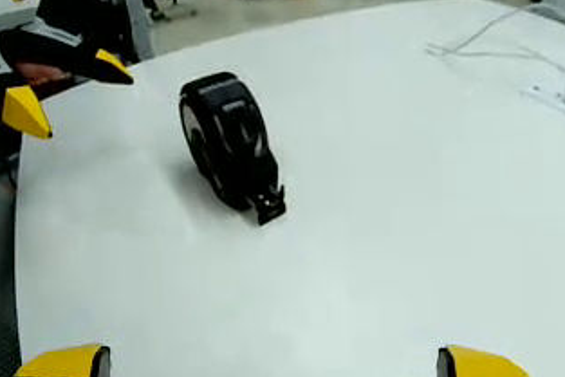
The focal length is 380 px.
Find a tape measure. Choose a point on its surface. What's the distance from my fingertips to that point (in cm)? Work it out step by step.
Where the fingertips would meet: pixel (285, 334), depth ≈ 12.5 cm
Tape measure: pixel (222, 121), depth ≈ 25.8 cm
Forward = object depth − fingertip depth = 25.8 − 12.5 = 13.3 cm
Right of the fingertips ≈ -3.9 cm
Down from the fingertips ≈ -8.8 cm
Distance = √(forward² + right² + down²) = √(13.3² + (-3.9)² + (-8.8)²) = 16.4 cm
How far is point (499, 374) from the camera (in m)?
0.074
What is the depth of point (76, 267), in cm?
23.3
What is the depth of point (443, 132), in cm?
32.8
